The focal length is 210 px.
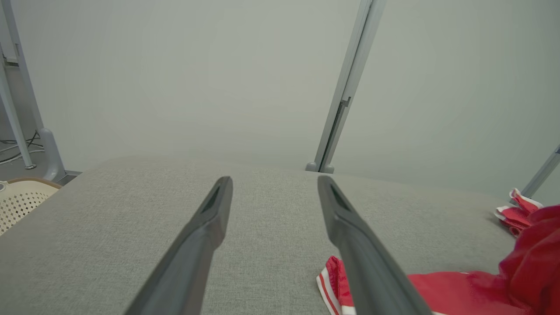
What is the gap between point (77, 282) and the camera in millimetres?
203

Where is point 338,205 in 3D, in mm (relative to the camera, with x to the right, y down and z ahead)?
(22, 15, 82)

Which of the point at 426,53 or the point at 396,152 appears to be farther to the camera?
the point at 396,152

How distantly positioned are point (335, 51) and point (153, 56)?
21.82 inches

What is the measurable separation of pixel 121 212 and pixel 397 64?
2.683 ft

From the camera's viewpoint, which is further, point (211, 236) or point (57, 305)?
point (57, 305)

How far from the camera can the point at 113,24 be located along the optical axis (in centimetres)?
57.6

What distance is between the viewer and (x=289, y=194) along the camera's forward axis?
393 millimetres

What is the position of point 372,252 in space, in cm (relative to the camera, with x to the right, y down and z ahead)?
(2.8, 2.6, 6.4)

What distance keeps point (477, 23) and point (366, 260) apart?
37.29 inches

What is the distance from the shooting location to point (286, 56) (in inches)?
25.71

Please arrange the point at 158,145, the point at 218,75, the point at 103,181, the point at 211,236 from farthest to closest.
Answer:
the point at 158,145 > the point at 218,75 > the point at 103,181 > the point at 211,236

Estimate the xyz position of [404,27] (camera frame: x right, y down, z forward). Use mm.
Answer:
(376, -424, 629)

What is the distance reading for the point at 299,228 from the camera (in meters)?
0.313

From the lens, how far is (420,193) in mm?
501

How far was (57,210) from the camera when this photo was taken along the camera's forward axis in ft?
0.937

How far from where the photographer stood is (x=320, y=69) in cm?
67.7

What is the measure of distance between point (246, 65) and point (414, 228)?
61.5 centimetres

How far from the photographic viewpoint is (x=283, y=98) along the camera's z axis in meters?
0.713

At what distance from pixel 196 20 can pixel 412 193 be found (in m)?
0.730

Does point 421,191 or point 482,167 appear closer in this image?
point 421,191

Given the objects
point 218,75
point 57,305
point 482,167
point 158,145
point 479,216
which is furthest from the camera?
point 482,167

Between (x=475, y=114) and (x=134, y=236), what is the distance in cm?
108.2
